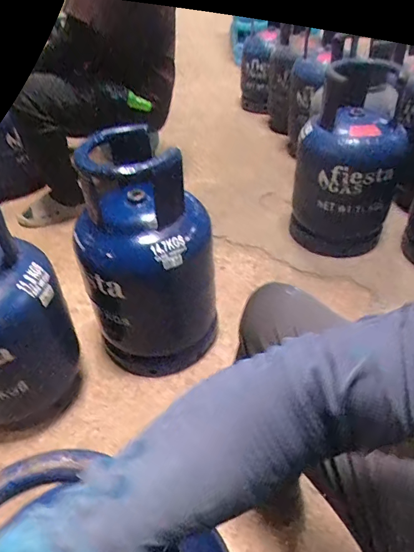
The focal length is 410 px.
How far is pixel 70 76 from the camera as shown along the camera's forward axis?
1335 mm

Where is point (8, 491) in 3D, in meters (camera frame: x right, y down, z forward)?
(-0.165, 0.179, 0.343)

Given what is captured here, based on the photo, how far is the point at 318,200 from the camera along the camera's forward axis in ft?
4.229

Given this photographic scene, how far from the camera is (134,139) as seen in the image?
0.876 metres

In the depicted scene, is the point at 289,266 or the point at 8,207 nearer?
the point at 289,266

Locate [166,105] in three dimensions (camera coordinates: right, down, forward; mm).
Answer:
(-141, -597, 1454)

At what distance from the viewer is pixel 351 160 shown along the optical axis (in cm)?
128.3

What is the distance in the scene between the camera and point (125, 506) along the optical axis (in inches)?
9.78

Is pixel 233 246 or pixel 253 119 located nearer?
pixel 233 246

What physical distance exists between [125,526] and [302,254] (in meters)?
1.237

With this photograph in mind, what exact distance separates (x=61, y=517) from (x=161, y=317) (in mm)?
702

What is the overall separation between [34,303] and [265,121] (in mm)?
1648

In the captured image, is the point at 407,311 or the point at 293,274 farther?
the point at 293,274

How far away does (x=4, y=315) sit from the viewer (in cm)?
75.0

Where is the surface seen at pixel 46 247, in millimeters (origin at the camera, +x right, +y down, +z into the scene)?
(-589, -105, 1520)

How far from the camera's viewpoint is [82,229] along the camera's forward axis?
880 mm

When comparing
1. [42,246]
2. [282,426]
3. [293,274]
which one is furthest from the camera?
[42,246]

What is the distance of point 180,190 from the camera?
0.836 meters

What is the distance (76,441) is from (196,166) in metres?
1.323

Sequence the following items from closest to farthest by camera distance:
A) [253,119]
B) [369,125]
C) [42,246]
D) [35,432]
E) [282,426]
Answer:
[282,426] → [35,432] → [369,125] → [42,246] → [253,119]

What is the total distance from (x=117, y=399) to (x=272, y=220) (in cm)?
91.9

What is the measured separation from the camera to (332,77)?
120.0 cm

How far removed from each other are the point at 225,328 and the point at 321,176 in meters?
0.519
